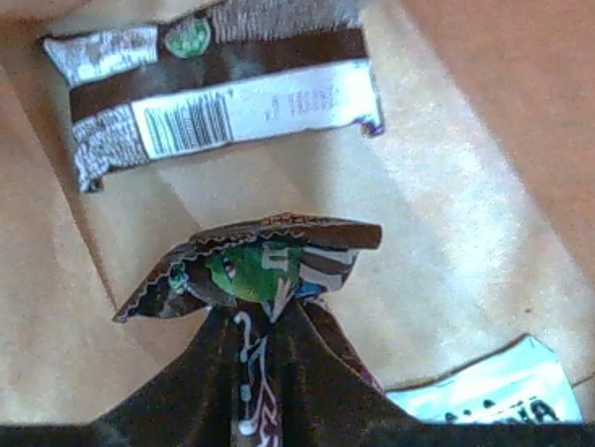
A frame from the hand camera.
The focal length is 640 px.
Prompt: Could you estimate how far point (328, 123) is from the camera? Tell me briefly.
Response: 23.2 cm, roughly.

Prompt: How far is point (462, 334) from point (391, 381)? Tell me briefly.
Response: roughly 3.4 cm

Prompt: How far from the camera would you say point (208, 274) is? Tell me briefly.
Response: Its depth is about 14.0 cm.

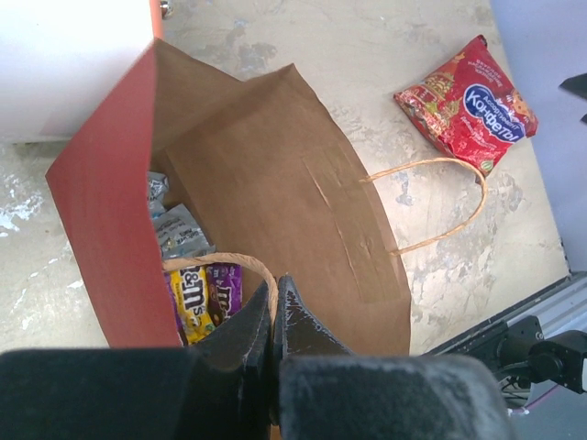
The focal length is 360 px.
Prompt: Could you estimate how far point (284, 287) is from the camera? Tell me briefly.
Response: 12.6 cm, roughly.

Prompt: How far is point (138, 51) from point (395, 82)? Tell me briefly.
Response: roughly 47.3 cm

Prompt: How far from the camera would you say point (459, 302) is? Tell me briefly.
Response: Its depth is about 60.9 cm.

